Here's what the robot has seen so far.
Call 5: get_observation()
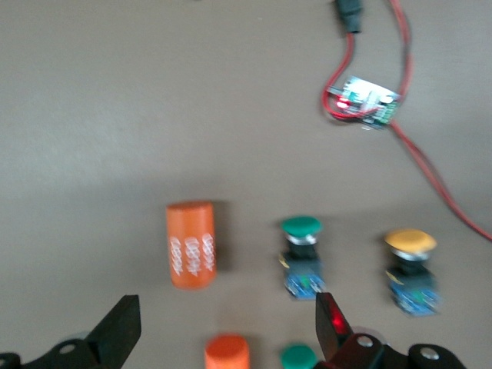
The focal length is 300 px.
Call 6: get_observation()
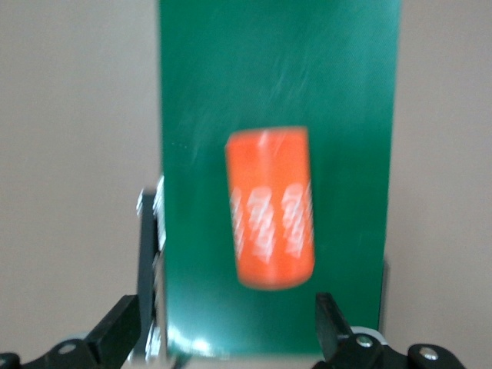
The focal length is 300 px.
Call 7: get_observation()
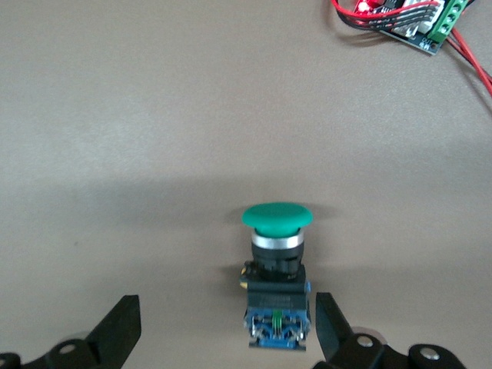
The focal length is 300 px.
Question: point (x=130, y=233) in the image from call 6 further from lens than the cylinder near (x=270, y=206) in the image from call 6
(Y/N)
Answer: Y.

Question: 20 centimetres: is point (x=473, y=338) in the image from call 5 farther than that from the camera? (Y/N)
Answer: Y.

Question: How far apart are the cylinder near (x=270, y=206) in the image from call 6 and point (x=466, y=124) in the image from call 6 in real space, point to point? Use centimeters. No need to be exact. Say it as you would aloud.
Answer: Twenty-one centimetres.

